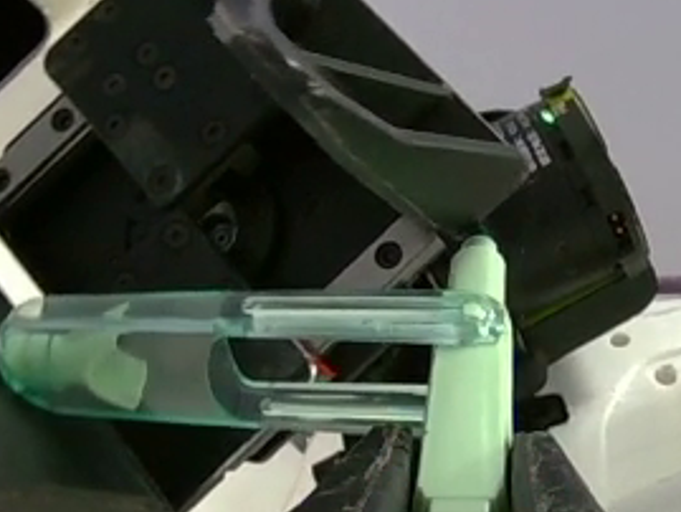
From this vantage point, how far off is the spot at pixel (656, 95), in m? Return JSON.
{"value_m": 0.621}
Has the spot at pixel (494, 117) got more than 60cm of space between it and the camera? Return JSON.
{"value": false}
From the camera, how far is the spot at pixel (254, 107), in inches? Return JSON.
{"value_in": 8.7}
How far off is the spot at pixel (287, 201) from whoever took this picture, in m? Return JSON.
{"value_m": 0.224}
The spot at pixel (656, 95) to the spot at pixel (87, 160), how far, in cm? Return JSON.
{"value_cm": 46.8}
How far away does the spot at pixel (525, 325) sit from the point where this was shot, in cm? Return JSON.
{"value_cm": 28.7}
